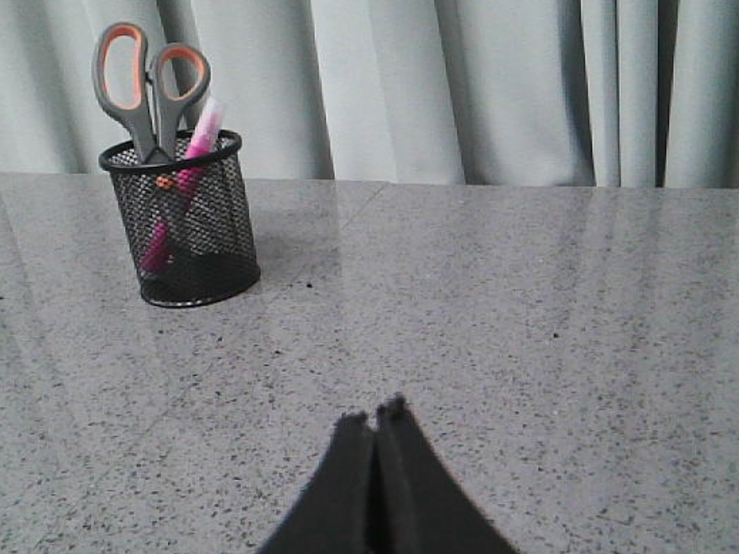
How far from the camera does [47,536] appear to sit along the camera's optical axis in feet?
0.935

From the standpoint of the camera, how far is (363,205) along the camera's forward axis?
609mm

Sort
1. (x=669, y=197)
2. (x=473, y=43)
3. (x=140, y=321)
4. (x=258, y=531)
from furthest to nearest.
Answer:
(x=473, y=43) > (x=669, y=197) > (x=140, y=321) > (x=258, y=531)

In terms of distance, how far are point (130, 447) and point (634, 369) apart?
0.816ft

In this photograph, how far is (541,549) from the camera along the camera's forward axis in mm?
255

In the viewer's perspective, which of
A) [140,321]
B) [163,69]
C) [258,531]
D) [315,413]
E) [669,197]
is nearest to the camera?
[258,531]

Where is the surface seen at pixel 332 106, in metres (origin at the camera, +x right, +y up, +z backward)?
(-0.035, 0.161, -0.658)

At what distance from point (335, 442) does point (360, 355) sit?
0.930ft

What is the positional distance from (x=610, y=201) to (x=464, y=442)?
32.3 centimetres

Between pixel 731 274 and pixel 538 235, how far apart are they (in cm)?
13.1

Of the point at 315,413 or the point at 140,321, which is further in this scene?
the point at 140,321

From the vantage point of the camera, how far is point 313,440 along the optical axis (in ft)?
1.052

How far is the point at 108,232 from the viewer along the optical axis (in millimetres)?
602

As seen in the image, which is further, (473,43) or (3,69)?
(3,69)

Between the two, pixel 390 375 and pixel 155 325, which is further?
pixel 155 325

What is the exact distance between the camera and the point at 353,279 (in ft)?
1.560

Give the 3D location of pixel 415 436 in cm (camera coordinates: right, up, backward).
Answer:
(0.7, -2.3, -10.1)

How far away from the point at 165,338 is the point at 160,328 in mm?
15

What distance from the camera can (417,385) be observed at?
354 millimetres

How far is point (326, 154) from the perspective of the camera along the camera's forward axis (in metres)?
0.708

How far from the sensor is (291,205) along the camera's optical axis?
24.65 inches

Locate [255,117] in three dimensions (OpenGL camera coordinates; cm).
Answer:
(-11.2, 15.7, -68.7)

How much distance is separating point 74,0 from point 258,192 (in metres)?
0.295
